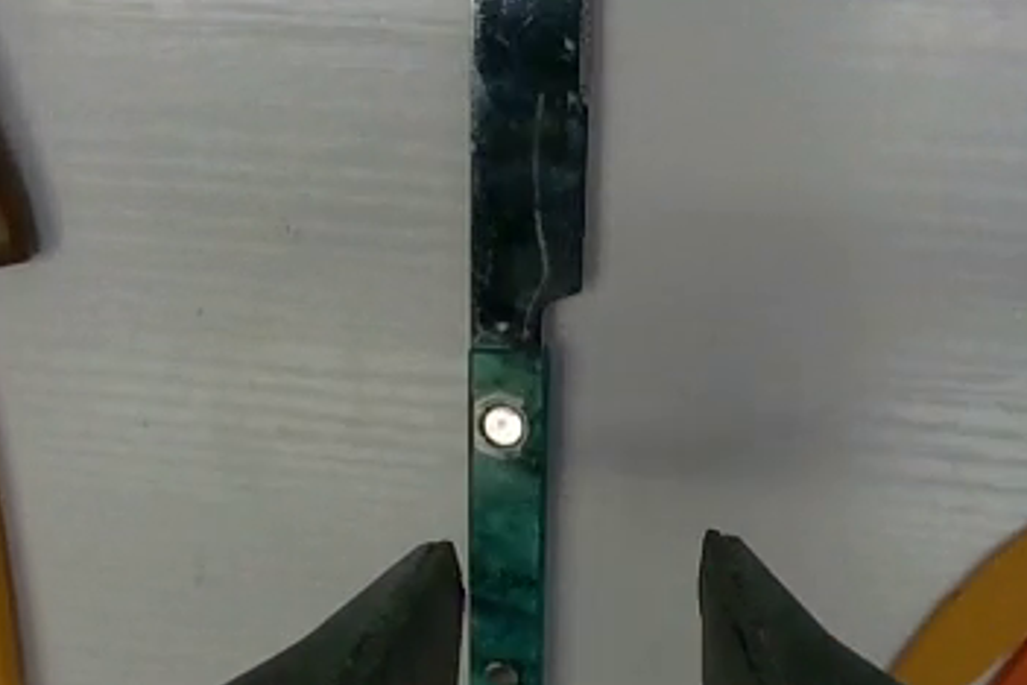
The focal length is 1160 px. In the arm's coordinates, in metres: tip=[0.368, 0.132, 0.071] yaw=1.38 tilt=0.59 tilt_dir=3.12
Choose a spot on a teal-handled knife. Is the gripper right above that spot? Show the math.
Teal-handled knife: at (522, 285)
Going straight down, the gripper lands at: (619, 451)
Gap right in the picture ≈ -0.013 m
Gap up in the picture ≈ 0.029 m
Picture right, in the arm's axes = (cos(yaw), sin(yaw)) = (cos(1.38), sin(1.38)) = (0.190, 0.982)
Picture up, in the arm's axes = (-sin(yaw), cos(yaw)) = (-0.982, 0.190)
Move = gap right × picture right + gap up × picture up = -0.013 × (0.190, 0.982) + 0.029 × (-0.982, 0.190) = (-0.031, -0.007) m
New position = tip + move = (0.368, 0.132) + (-0.031, -0.007) = (0.337, 0.125) m
Distance to move = √((-0.031)² + (-0.007)²) = 0.032 m
Lined up (within 0.02 m)? 0.032 ≥ 0.02, so no
